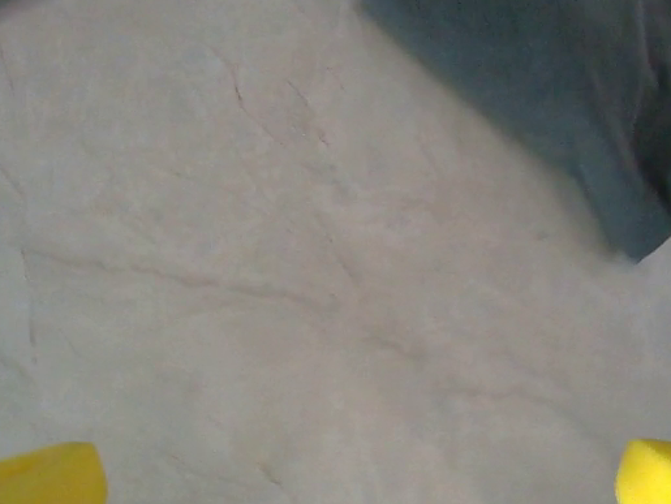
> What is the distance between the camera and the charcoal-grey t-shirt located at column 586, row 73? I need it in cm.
27.7 cm, roughly.
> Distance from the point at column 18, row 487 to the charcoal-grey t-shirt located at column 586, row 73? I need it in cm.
Roughly 30.3 cm.
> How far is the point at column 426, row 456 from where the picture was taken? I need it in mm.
About 248 mm.
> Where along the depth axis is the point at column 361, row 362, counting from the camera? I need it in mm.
250 mm or so.
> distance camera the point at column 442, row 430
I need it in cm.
Estimated at 25.4 cm.
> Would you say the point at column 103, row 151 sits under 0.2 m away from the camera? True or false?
False
